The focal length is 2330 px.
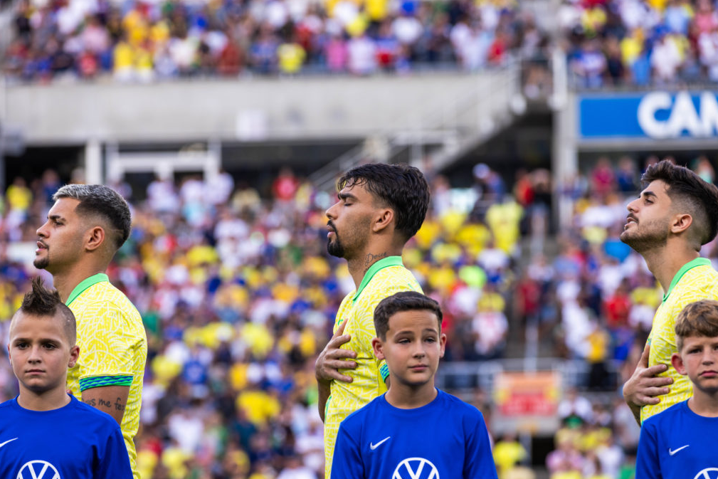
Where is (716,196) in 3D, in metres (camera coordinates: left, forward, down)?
(-1.53, 9.98, -0.18)

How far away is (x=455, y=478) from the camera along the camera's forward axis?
27.7 feet

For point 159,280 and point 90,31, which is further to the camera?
point 90,31

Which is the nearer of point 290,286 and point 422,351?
point 422,351

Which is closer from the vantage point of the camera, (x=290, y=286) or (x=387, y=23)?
(x=290, y=286)

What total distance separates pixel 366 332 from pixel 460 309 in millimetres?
22750

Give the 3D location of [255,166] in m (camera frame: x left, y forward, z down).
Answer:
(2.06, 46.44, -1.46)

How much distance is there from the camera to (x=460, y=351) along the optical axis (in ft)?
101

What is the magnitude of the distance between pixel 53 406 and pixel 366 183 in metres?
1.90

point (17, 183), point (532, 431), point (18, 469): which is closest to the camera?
point (18, 469)

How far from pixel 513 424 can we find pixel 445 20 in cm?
1714

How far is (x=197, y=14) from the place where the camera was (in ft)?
149

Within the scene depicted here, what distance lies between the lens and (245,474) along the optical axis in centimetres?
2649

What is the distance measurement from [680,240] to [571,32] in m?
34.4

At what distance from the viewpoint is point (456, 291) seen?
3241 cm

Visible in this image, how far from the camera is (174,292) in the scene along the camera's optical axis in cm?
3328

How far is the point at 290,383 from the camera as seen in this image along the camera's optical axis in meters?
29.3

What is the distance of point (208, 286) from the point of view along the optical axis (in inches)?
1328

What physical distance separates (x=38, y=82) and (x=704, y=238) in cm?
3646

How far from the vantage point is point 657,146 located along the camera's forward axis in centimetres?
4362

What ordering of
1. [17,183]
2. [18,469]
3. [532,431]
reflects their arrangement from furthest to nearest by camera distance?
[17,183]
[532,431]
[18,469]

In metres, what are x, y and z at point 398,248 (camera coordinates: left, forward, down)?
(-0.16, 9.73, 0.04)

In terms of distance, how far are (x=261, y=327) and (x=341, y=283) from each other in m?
1.88
